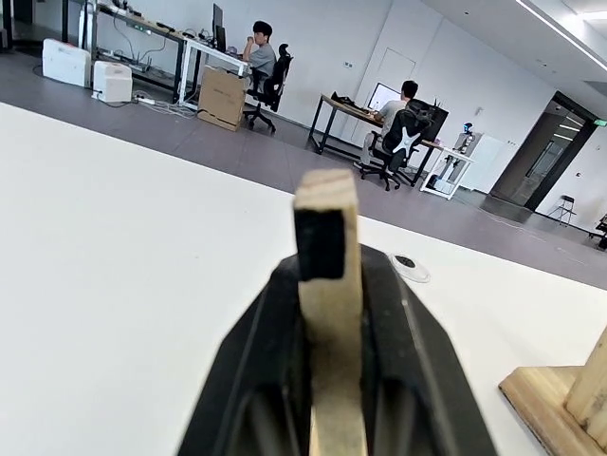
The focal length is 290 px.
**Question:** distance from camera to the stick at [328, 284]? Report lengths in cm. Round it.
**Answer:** It's about 6 centimetres away.

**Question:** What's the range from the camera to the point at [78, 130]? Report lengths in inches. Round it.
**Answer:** That's 16 inches.

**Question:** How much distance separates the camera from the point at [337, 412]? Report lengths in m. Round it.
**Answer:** Around 0.07 metres.

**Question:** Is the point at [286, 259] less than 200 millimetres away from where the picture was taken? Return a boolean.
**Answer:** True

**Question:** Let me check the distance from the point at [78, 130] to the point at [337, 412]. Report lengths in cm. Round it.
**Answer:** Approximately 51 centimetres.

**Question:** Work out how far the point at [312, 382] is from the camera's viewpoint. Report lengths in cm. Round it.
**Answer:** Its depth is about 7 centimetres.

